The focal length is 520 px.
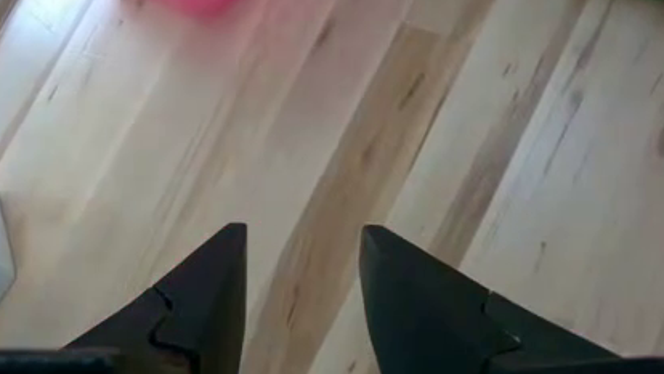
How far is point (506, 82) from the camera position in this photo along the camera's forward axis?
279mm

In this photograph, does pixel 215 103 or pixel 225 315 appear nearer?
pixel 225 315

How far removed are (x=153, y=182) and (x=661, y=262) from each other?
0.26m

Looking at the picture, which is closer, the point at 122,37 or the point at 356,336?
the point at 356,336

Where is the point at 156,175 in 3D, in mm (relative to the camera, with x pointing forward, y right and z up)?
(299, -105, 7)

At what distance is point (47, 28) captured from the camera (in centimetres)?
34.0

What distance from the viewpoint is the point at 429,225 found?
26.8 centimetres

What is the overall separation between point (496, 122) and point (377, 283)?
200mm

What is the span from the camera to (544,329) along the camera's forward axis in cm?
7.0

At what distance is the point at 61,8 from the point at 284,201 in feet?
0.73

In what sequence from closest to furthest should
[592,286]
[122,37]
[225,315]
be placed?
[225,315]
[592,286]
[122,37]

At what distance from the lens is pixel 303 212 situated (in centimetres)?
28.0

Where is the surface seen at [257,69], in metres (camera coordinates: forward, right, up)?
(0.305, -0.045, 0.070)

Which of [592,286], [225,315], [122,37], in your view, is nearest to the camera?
[225,315]

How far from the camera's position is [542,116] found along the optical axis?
0.893 feet

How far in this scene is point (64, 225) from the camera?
30.0 centimetres

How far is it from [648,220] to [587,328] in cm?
5.6

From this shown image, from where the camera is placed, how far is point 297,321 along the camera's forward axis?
26.8 cm

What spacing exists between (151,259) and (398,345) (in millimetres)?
228

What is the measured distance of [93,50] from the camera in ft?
1.08

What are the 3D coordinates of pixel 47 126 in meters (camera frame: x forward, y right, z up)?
(0.320, -0.188, 0.040)

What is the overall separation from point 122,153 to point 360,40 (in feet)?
0.52

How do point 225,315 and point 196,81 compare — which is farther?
point 196,81
